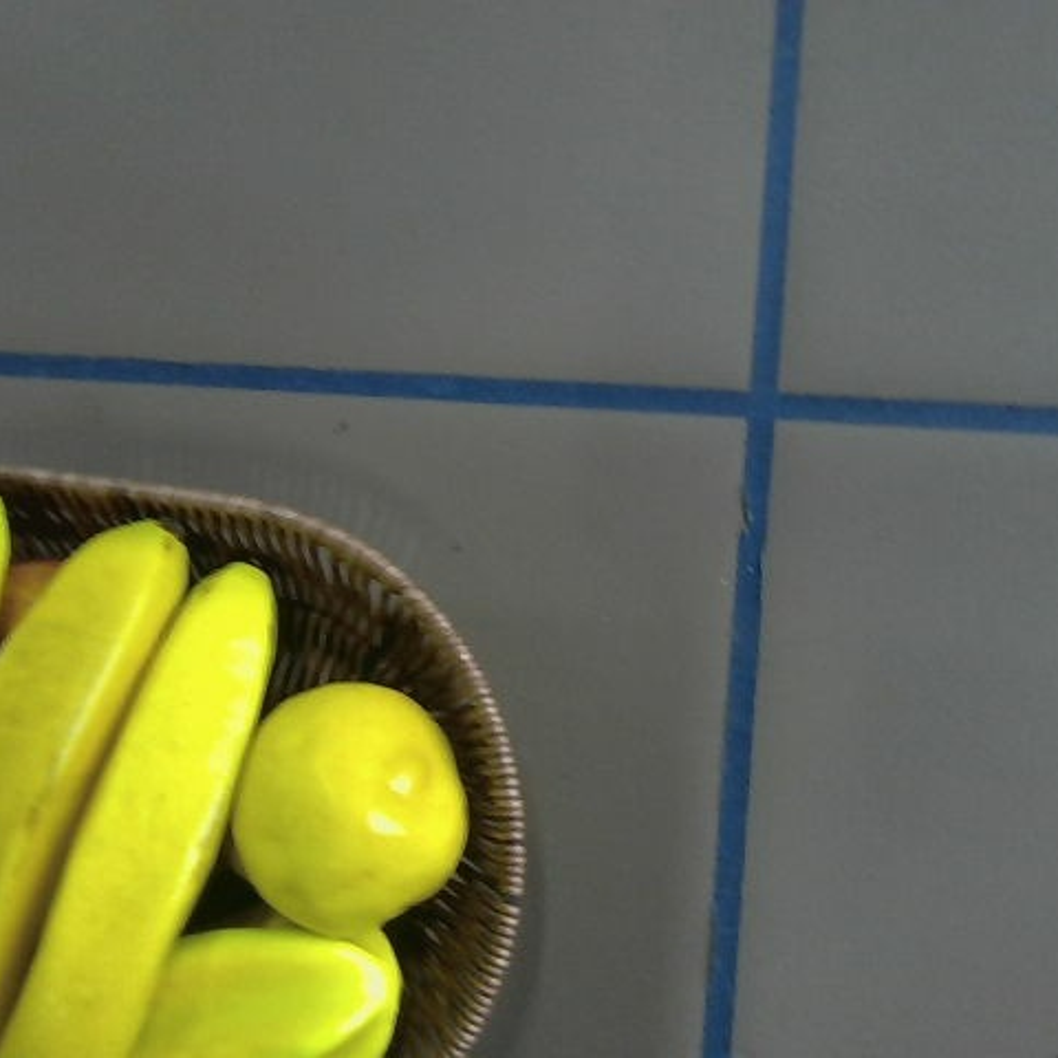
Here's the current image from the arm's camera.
1. If I tell a helper to swap the yellow-green ridged fruit seen at (150, 836) with the round yellow fruit seen at (351, 799), in which direction would they carry the yellow-green ridged fruit seen at (150, 836) across the image, left or right?
Right.
2. If the camera were centred on the round yellow fruit seen at (351, 799) and should pan to centre the yellow-green ridged fruit seen at (150, 836), which pan direction would be an error, right or left?
Right.
